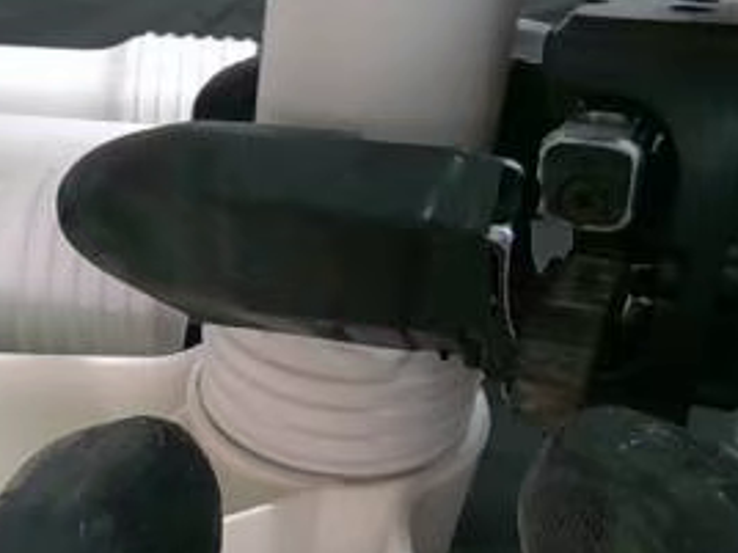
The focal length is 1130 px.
| sensor-to-point at (x=315, y=367) distance (centimeters) | 17.3 |
| the point at (x=620, y=15) observed depth (centimeters) | 15.1 |
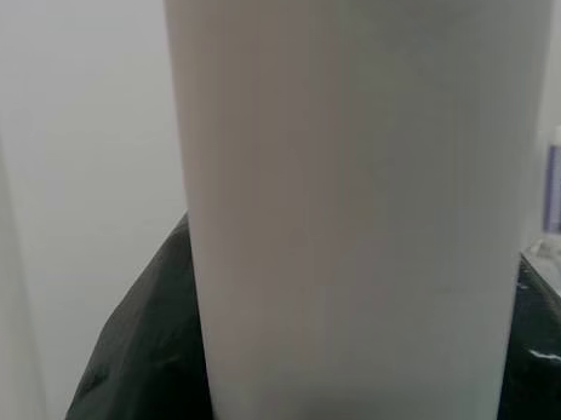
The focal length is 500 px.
| sensor-to-leg at pixel (x=351, y=176) distance (centimeters) | 5.6 |
| the point at (x=347, y=3) observed depth (centimeters) | 5.0 |
